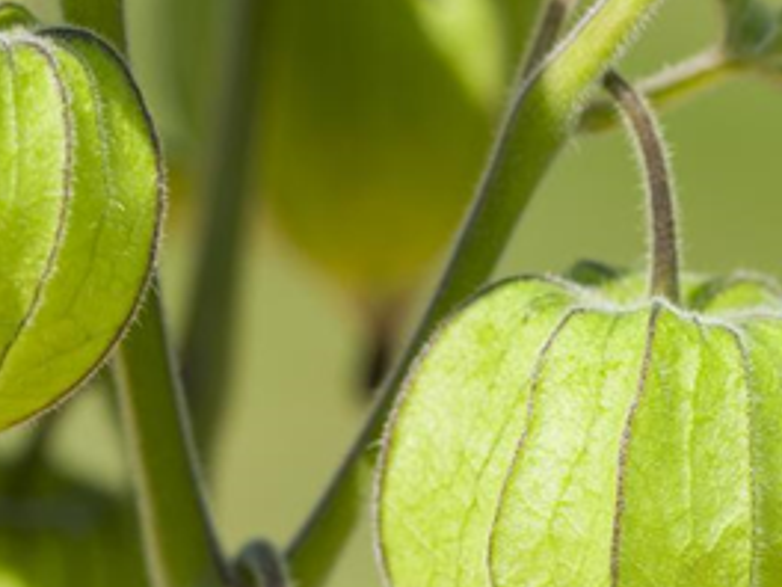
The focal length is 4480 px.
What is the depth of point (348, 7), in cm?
38.5
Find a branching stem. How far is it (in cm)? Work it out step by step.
Position in the image: (653, 185)
Opposite edges: (614, 69), (676, 300)
Apparent size = √((676 - 614)² + (300 - 69)²) = 239 px
True size ≈ 1.5 cm
Depth = focal length · true size / apparent size = 4480 · 1.5 / 239 = 28.1 cm
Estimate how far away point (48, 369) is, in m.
0.26
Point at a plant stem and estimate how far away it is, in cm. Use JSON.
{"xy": [140, 345], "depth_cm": 27.4}
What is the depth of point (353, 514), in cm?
28.9
